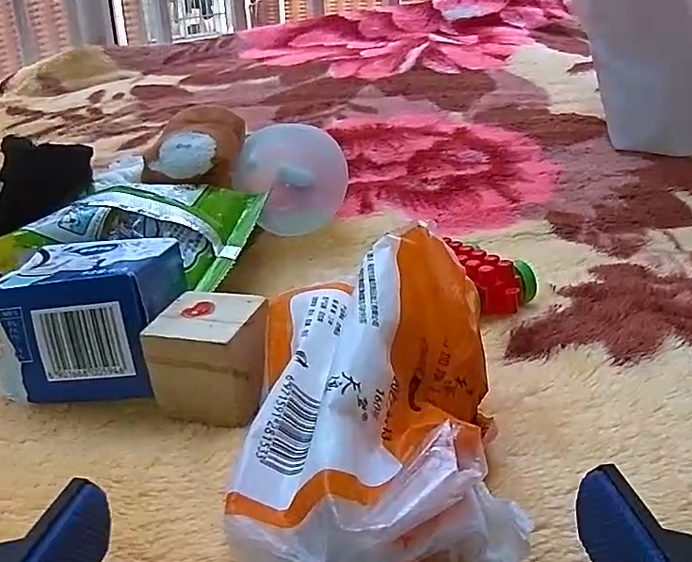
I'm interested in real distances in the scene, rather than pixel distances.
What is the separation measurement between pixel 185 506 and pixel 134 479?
2.3 centimetres

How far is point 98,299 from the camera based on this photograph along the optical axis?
0.636 ft

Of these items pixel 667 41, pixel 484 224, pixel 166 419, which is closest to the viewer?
pixel 166 419

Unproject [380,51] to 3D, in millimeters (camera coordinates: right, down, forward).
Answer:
(38, -251, 597)

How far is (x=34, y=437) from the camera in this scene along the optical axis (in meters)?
0.187

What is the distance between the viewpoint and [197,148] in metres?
0.287

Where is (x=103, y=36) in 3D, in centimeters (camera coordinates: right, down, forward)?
(-30.2, -31.1, 63.8)

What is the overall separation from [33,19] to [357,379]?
33.25 inches

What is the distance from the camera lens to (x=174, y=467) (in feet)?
0.573

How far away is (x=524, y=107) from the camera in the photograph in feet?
1.599

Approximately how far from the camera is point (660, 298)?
24.1 cm

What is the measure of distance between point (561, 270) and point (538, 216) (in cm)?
7.1

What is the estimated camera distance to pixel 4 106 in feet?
1.833

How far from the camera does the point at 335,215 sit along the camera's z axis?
34.5 centimetres

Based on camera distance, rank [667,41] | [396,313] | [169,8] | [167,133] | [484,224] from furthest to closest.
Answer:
[169,8], [667,41], [484,224], [167,133], [396,313]

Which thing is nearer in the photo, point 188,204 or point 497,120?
point 188,204

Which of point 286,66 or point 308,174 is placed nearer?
point 308,174

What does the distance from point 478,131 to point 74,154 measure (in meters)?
0.296

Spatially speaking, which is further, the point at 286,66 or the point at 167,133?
the point at 286,66

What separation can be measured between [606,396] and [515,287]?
0.067 meters

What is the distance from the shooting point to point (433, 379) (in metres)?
0.154

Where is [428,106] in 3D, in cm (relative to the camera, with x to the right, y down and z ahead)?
(7.1, -15.1, 48.4)

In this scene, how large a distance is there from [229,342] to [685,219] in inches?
12.29
